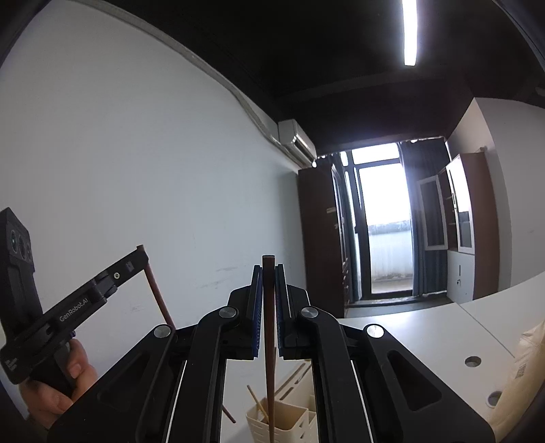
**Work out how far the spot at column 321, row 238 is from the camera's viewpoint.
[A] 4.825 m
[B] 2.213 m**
[B] 2.213 m

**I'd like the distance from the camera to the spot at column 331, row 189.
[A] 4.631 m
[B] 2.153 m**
[B] 2.153 m

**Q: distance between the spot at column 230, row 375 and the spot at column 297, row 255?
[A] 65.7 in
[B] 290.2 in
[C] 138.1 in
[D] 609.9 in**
[A] 65.7 in

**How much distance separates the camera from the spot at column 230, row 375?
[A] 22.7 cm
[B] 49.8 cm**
[B] 49.8 cm

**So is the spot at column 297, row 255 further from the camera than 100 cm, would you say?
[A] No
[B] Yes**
[B] Yes

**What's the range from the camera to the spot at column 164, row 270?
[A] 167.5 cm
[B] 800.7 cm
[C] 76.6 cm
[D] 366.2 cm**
[C] 76.6 cm

